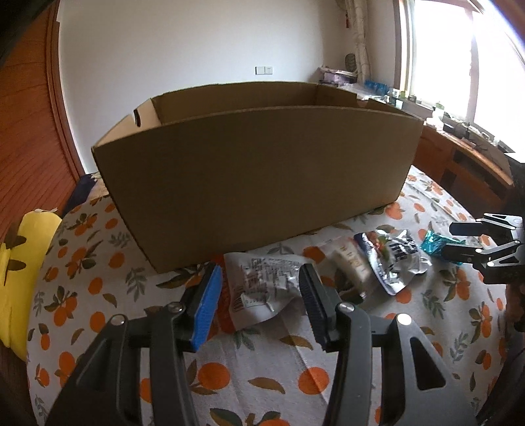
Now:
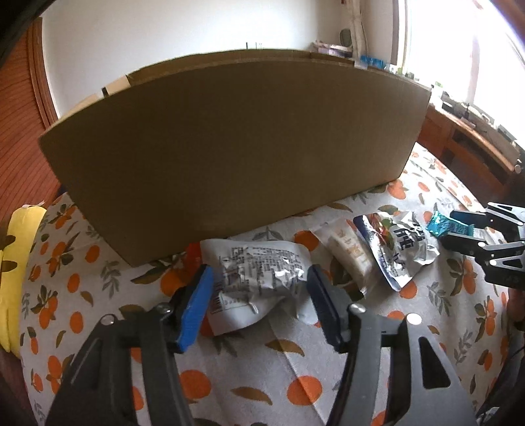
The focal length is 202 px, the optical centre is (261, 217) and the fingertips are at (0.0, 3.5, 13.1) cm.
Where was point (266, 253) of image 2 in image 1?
[280, 262]
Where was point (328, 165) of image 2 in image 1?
[332, 191]
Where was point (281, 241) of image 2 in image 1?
[292, 255]
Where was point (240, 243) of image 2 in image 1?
[257, 255]
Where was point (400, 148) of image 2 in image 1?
[396, 174]
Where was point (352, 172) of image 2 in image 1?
[353, 196]
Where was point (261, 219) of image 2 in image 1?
[275, 236]
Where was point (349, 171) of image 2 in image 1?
[350, 196]
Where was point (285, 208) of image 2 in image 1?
[296, 227]
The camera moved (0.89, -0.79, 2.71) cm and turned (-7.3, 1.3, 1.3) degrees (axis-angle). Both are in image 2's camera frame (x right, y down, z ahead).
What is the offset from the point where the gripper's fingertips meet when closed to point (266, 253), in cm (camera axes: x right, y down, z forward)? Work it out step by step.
Same point in image 1: (280, 262)
Lens distortion: too large to triangulate
Depth by eye: about 13.0 cm
Right of the camera = (x - centre x) * depth / focal length = (266 - 261) * 13.0 / 202 = 0.3 cm
Down from the camera = (y - centre y) * depth / focal length = (253 - 217) * 13.0 / 202 = 2.3 cm
From the fingertips = (right, down, depth) - fingertips = (0.3, 2.3, 13.0) - (0.0, 3.5, 13.1) = (0.3, -1.2, -0.1) cm
Between the fingers? maybe
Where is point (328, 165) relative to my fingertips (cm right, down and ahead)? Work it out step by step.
Same point in image 1: (332, 191)
Lens distortion: small
Corrected for the turn = (332, 191) rotated by (7.3, -1.3, -1.3) degrees = (328, 163)
Shift in y = 163 - 165 = -2 px, too small to triangulate
Depth by eye: about 13.8 cm
Right of the camera: about 4.9 cm
Down from the camera: about -3.7 cm
From the fingertips = (right, down, depth) - fingertips = (4.9, -3.7, 13.8) - (0.0, 3.5, 13.1) = (4.9, -7.2, 0.7) cm
Between the fingers? no
